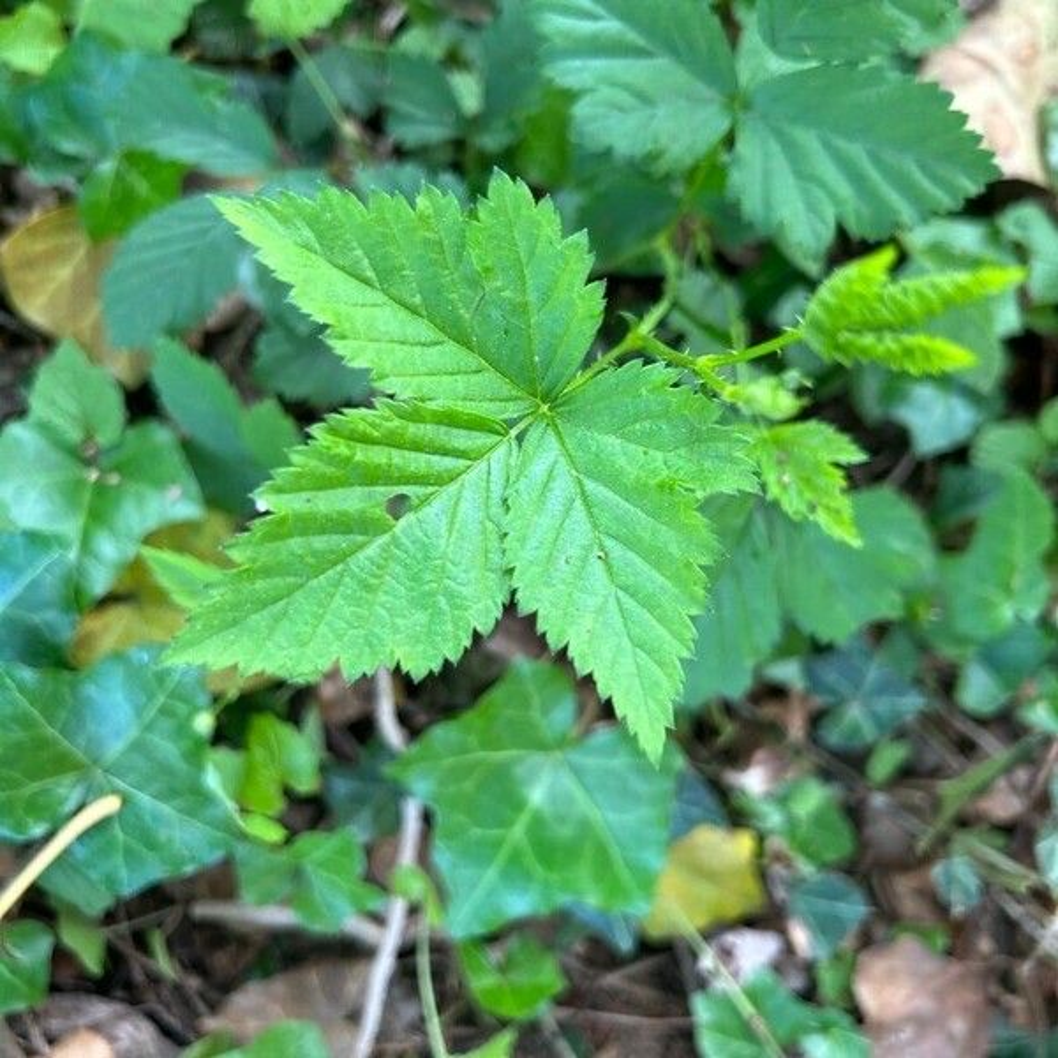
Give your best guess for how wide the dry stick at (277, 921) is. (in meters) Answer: 0.006 meters
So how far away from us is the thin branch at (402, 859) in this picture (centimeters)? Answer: 37.5 centimeters
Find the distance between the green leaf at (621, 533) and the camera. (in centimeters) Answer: 27.4 centimeters
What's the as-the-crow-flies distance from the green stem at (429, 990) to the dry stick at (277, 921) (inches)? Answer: 1.4 inches
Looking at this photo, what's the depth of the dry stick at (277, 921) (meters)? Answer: 0.368 meters
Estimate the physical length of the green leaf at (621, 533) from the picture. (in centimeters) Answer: 6.0 centimeters
